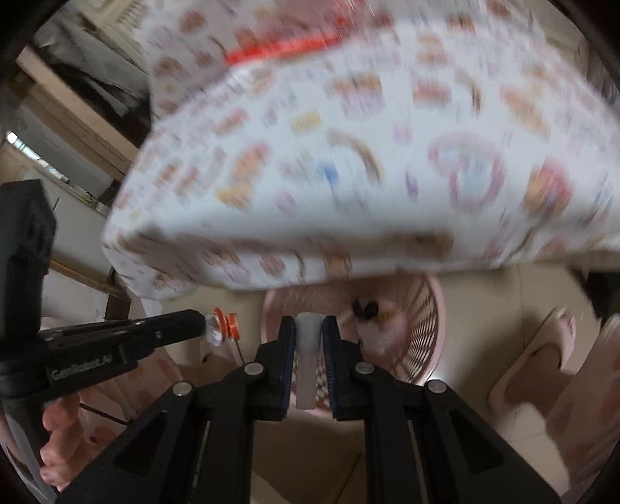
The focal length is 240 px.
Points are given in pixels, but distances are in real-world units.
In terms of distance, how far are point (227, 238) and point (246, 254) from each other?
0.211 feet

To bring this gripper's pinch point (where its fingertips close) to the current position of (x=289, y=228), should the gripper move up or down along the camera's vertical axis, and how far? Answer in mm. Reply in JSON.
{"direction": "up", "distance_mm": 53}

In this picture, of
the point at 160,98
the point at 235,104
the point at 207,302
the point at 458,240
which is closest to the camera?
the point at 458,240

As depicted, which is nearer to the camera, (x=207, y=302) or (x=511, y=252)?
(x=511, y=252)

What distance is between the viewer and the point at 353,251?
0.421ft

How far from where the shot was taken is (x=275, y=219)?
0.113 meters

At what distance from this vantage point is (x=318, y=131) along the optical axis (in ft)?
0.363

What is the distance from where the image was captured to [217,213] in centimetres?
12.2

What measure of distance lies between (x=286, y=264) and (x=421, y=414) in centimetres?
15.7

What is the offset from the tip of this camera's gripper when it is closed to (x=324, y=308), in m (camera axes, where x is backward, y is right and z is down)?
(-0.322, 0.029, 0.053)

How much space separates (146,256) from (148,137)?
0.737 ft

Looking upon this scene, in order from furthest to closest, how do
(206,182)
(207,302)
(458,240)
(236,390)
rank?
(207,302) → (206,182) → (458,240) → (236,390)

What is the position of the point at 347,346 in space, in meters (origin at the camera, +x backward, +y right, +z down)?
(-0.095, 0.016, 0.036)

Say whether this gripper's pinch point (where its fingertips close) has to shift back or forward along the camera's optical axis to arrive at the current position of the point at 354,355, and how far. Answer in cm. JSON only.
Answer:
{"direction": "back", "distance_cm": 3.9}

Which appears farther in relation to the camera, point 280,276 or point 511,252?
point 280,276

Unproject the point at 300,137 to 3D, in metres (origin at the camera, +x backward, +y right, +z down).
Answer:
(-0.114, -0.004, -0.066)

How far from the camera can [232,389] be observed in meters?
0.066

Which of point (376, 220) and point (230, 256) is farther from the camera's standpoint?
point (230, 256)

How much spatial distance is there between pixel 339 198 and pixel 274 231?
1.61 inches

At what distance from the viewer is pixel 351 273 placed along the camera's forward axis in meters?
0.184

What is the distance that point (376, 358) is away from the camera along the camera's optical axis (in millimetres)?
430

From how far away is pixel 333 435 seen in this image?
406 mm

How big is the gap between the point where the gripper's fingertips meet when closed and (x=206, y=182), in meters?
0.109

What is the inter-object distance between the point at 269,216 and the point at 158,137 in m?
0.277

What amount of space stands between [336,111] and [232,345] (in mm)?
567

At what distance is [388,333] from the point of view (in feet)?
1.451

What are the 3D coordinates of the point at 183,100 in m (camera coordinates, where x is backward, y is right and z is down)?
(-0.261, -0.188, -0.242)
